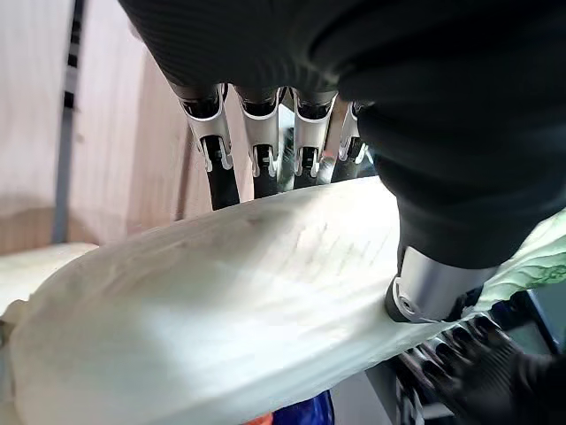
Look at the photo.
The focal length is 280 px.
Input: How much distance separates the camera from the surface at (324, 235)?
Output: ~12.2 centimeters.
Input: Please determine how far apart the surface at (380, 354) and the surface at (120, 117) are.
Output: ~33.7 centimeters.
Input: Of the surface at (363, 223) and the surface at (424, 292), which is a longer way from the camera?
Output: The surface at (363, 223).
